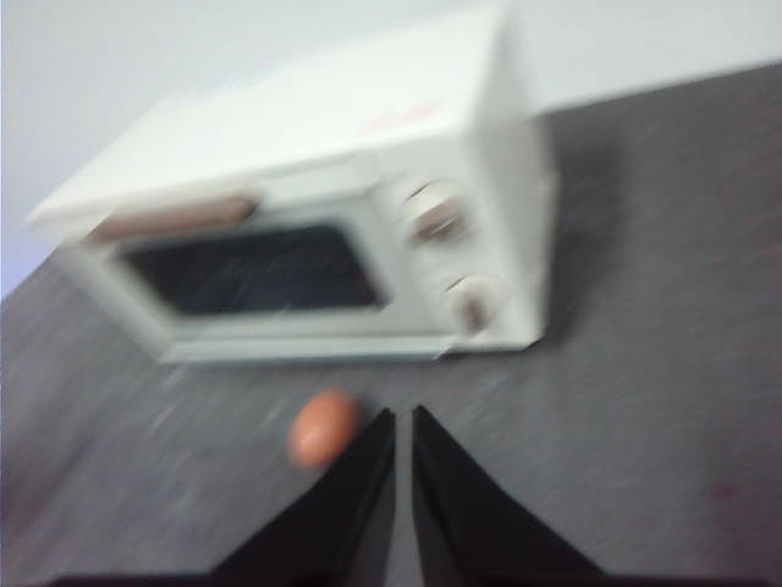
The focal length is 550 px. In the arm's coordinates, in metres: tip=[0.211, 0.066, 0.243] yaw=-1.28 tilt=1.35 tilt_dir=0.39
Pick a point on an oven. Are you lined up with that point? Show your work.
Oven: pixel (368, 135)
Spot straight below the gripper: below the image
Error right in the image ≈ -0.024 m
Error up in the image ≈ 0.223 m
Image right, in the arm's axes = (cos(yaw), sin(yaw)) = (cos(-1.28), sin(-1.28)) = (0.287, -0.958)
Image up, in the arm's axes = (-sin(yaw), cos(yaw)) = (0.958, 0.287)
Move = error right · image right + error up · image up = -0.024 · (0.287, -0.958) + 0.223 · (0.958, 0.287) = (0.207, 0.087) m
New position = tip + move = (0.211, 0.066) + (0.207, 0.087) = (0.418, 0.153) m
Length of the move = √(0.207² + 0.087²) = 0.225 m
Lined up (within 0.02 m)? 0.225 ≥ 0.02, so no
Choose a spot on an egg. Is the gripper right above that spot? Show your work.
Egg: pixel (325, 428)
Spot straight below the gripper: below the image
Error right in the image ≈ -0.127 m
Error up in the image ≈ 0.178 m
Image right, in the arm's axes = (cos(yaw), sin(yaw)) = (cos(-1.28), sin(-1.28)) = (0.287, -0.958)
Image up, in the arm's axes = (-sin(yaw), cos(yaw)) = (0.958, 0.287)
Move = error right · image right + error up · image up = -0.127 · (0.287, -0.958) + 0.178 · (0.958, 0.287) = (0.134, 0.173) m
New position = tip + move = (0.211, 0.066) + (0.134, 0.173) = (0.345, 0.239) m
Length of the move = √(0.134² + 0.173²) = 0.219 m
Lined up (within 0.02 m)? 0.219 ≥ 0.02, so no
